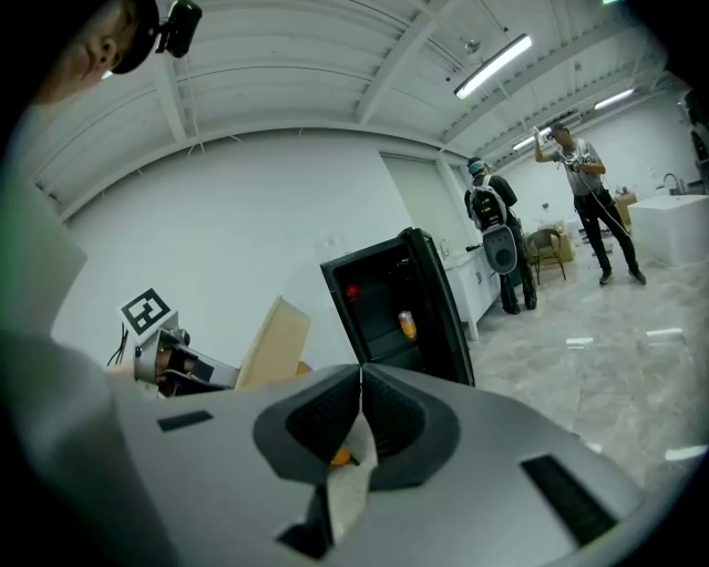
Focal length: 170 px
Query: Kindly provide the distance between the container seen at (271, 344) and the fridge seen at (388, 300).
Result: 32.5 inches.
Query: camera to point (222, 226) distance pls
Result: 42.0 inches.
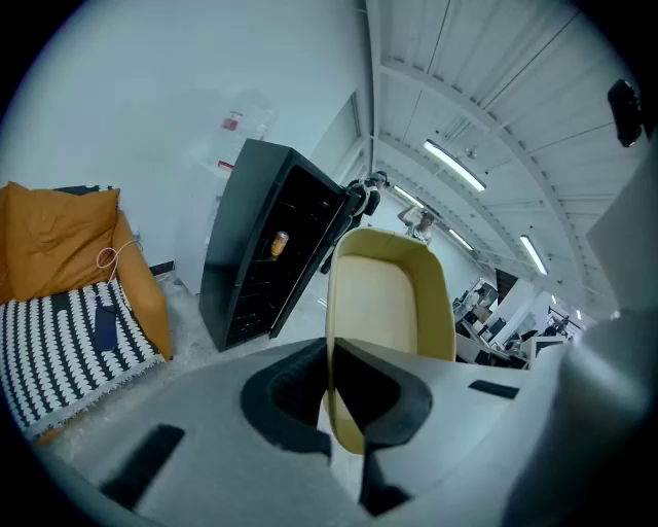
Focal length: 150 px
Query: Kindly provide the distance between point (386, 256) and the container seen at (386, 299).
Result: 1.7 inches.
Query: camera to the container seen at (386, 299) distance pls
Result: 5.9 inches.
